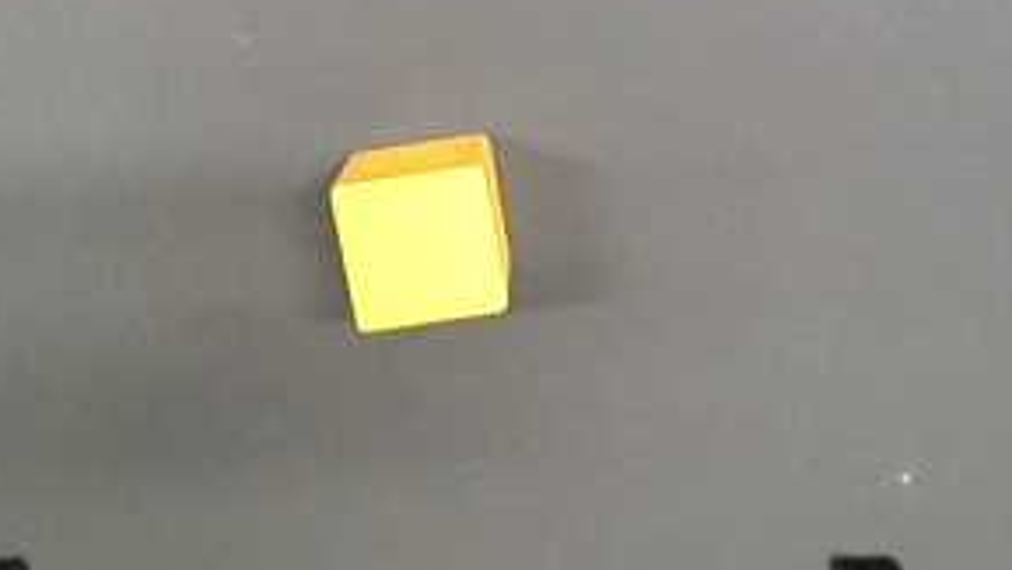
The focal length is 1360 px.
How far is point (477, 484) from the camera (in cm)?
50.6
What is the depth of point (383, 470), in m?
0.505
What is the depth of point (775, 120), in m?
0.476
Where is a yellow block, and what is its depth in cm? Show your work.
Position in the image: (418, 208)
Opposite edges: (342, 246), (500, 219)
Apparent size = √((500 - 342)² + (246 - 219)²) = 160 px
Actual size ≈ 5.1 cm
Distance = focal length · actual size / apparent size = 1360 · 5.1 / 160 = 43.3 cm
